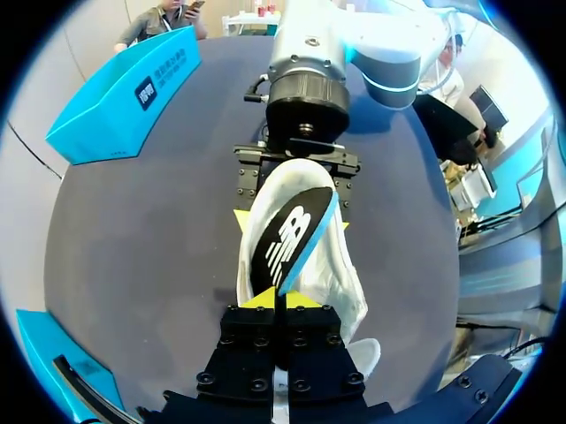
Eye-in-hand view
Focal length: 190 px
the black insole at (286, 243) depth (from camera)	12 cm.
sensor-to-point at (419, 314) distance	21 cm.
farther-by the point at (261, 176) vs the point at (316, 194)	8 cm.
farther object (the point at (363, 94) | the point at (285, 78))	The point at (363, 94).
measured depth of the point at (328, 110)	11 cm.
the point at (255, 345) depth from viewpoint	6 cm.
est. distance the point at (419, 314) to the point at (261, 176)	32 cm.
